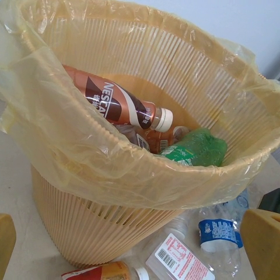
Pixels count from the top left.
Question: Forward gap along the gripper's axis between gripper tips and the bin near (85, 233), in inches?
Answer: 3.9

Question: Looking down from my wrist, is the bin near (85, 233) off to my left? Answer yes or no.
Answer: Yes

